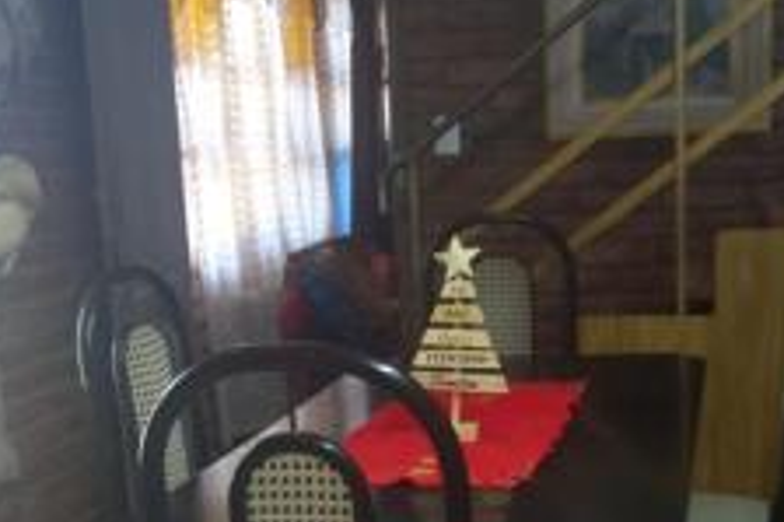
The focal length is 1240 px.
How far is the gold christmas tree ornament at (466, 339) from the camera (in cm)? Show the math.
Endpoints: (438, 252), (477, 440)
Actual span ~ 31.8 cm
Span in the image = sqrt((477 - 438)**2 + (440 - 252)**2) = 192 px
Depth = focal length * actual span / span in the image = 1240 * 31.8 / 192 = 205.4 cm
